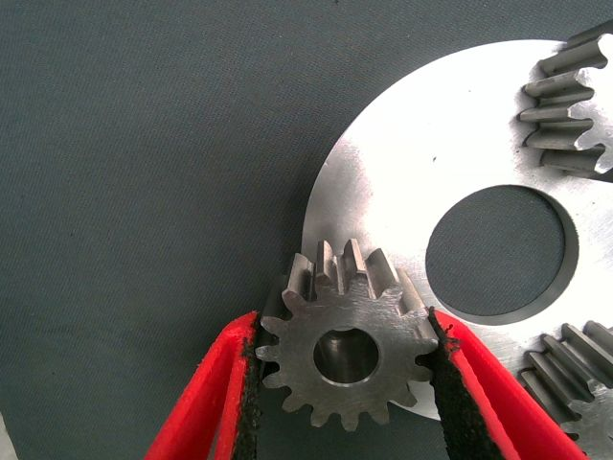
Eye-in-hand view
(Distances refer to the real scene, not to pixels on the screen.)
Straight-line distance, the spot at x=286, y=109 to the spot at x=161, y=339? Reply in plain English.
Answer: 106 mm or so.
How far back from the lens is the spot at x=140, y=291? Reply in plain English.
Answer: Around 148 mm.
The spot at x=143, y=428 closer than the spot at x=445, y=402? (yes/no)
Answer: No
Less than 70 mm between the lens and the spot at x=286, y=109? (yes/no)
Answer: No
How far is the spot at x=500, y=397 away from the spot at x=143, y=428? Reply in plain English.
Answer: Just about 162 mm.
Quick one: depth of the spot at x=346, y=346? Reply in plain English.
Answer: Its depth is about 94 mm.
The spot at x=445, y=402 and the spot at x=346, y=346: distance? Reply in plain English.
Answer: Close to 26 mm.
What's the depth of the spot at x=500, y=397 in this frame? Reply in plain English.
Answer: The camera is 69 mm from the spot at x=500, y=397.
